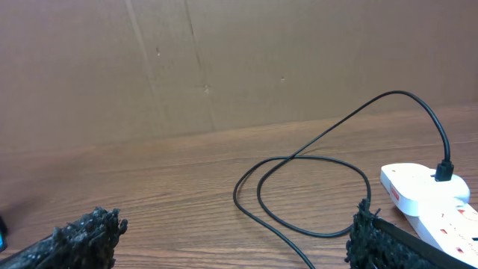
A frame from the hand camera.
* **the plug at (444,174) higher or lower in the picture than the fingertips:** higher
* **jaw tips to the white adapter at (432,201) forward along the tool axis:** 13.9 cm
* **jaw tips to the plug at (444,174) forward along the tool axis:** 15.4 cm
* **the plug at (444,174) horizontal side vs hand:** right
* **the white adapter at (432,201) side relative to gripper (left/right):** right
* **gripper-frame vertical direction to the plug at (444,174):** down
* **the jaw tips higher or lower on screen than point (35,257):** higher
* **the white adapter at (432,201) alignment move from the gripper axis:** right: 21.4 cm; down: 10.6 cm
